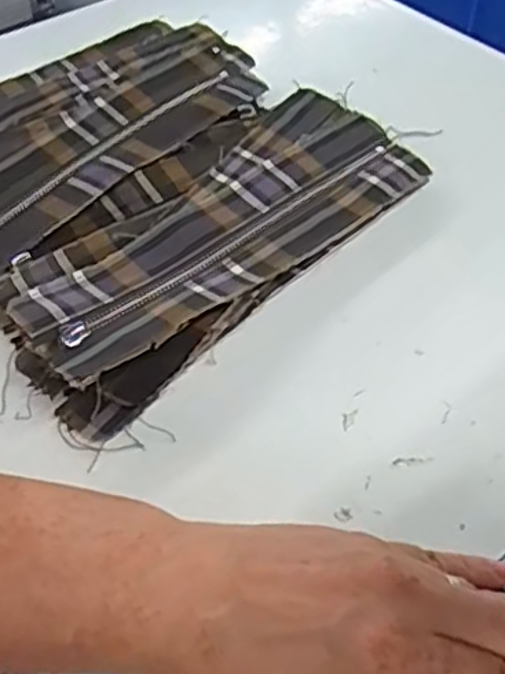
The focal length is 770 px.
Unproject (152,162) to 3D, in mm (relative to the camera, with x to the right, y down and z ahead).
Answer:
(-61, -106, 468)

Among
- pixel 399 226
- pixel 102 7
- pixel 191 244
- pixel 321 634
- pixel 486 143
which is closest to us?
pixel 321 634

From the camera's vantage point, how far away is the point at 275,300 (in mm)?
409

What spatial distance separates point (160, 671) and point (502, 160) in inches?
15.42

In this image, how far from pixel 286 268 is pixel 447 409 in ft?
0.35

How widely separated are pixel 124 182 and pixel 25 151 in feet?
0.22

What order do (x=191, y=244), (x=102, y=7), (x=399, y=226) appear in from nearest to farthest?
(x=191, y=244)
(x=399, y=226)
(x=102, y=7)

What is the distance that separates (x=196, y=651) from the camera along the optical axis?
9.77 inches

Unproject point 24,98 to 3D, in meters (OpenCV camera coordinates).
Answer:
(-0.154, -0.161, 0.514)

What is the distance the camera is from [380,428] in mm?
360

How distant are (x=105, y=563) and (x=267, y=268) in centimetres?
19.1

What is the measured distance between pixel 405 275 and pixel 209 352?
12.2 centimetres

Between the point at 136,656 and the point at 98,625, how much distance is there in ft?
0.06

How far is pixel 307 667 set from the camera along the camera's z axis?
0.804ft

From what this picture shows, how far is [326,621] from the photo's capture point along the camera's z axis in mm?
249

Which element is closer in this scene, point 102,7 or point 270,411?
point 270,411

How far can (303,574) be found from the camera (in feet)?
0.86

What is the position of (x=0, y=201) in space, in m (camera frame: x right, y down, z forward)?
(-0.146, -0.079, 0.440)

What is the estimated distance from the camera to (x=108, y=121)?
48.9cm

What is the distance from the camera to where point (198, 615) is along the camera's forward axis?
25.2 centimetres

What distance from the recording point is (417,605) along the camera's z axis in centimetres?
25.4

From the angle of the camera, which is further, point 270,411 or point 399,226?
point 399,226

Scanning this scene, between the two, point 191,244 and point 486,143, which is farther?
point 486,143
